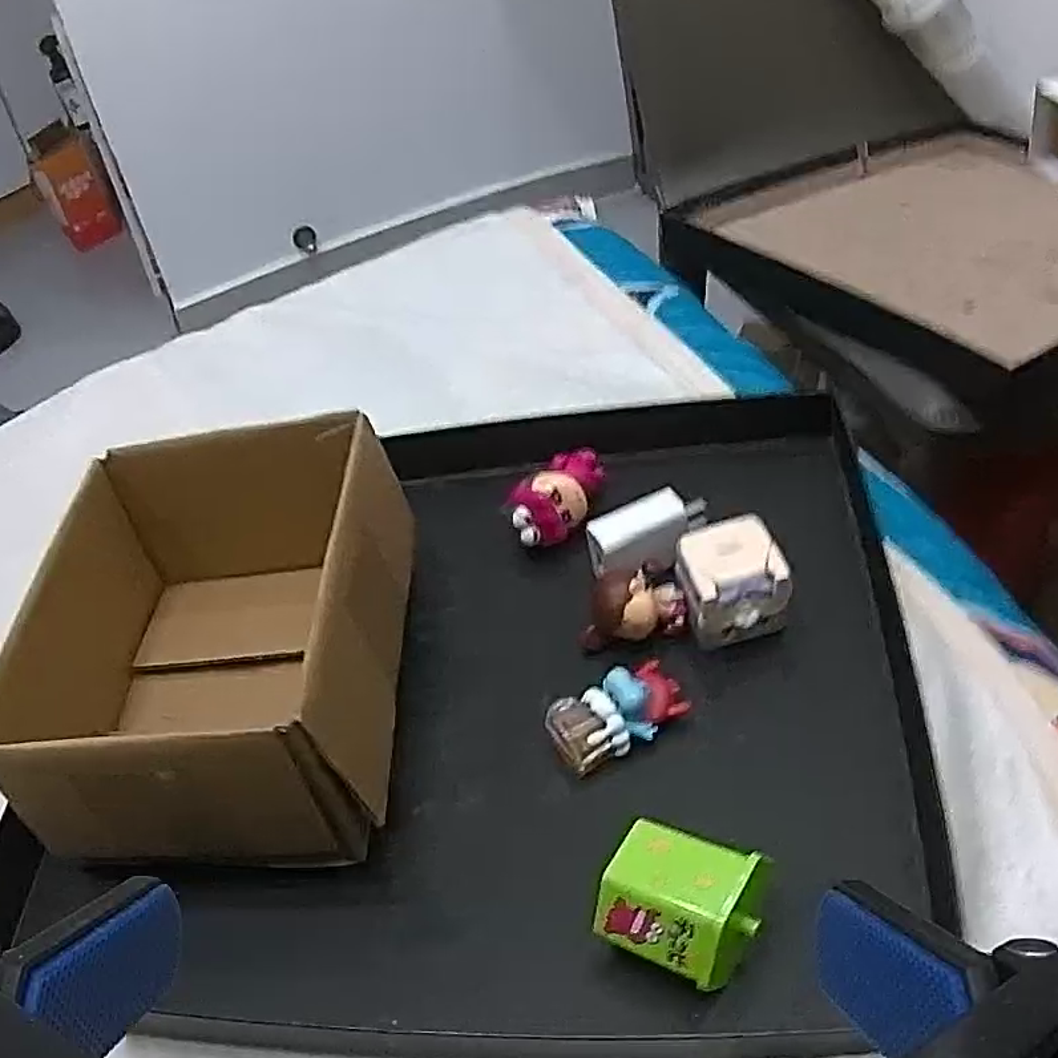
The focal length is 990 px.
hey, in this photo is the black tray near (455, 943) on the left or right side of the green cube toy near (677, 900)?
left
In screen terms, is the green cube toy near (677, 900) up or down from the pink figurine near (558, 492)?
down
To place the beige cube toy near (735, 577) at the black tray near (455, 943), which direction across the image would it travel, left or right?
left
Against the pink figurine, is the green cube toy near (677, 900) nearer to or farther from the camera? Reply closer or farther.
closer
